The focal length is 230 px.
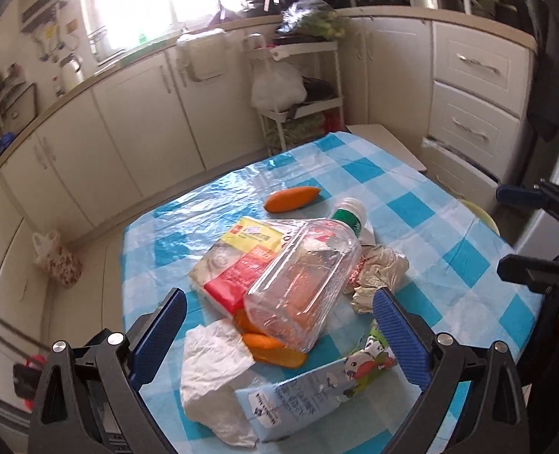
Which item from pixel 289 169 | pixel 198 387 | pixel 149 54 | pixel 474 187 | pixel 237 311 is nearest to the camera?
pixel 198 387

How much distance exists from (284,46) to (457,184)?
2.565ft

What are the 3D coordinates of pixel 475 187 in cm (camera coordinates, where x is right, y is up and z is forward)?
(64.3, 12.7, 55.1)

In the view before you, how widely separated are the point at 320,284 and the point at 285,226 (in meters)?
0.13

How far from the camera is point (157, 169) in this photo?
1019mm

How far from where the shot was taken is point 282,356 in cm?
18.1

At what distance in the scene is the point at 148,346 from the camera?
0.07 m

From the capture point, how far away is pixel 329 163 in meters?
0.40

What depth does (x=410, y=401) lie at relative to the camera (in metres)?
0.14

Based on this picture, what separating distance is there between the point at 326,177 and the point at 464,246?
24.4 centimetres

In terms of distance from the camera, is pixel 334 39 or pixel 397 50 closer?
pixel 397 50

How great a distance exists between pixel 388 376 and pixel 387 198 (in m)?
0.24

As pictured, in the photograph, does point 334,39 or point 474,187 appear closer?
point 474,187

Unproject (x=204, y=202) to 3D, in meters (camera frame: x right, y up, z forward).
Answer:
(-0.126, 0.041, 0.375)

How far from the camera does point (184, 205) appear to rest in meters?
0.38

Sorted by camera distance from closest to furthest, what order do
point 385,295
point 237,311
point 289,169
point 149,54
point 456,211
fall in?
point 385,295, point 237,311, point 456,211, point 289,169, point 149,54

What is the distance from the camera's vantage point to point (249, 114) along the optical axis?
1035mm

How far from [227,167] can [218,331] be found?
109.3 centimetres

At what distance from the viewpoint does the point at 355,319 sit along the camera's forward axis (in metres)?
0.21

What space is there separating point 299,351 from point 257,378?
0.06 metres

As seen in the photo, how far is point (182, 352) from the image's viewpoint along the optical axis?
20.6 centimetres

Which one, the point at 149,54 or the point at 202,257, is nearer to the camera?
the point at 202,257

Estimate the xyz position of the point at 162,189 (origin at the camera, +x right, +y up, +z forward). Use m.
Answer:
(-0.611, 0.194, 1.100)
